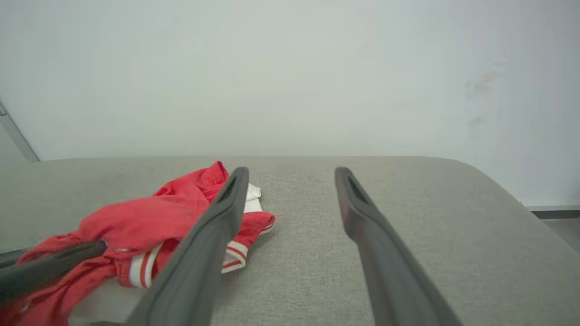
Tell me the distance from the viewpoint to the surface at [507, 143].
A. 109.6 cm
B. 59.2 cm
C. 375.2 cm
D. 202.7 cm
B. 59.2 cm
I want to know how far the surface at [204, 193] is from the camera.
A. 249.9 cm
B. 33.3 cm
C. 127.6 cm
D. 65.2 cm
B. 33.3 cm
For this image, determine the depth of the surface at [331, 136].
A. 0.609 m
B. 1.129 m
A. 0.609 m
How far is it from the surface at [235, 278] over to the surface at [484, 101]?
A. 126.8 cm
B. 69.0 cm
B. 69.0 cm
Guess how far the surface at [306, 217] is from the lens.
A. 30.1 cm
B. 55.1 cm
A. 30.1 cm
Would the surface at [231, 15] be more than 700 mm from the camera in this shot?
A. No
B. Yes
A. No
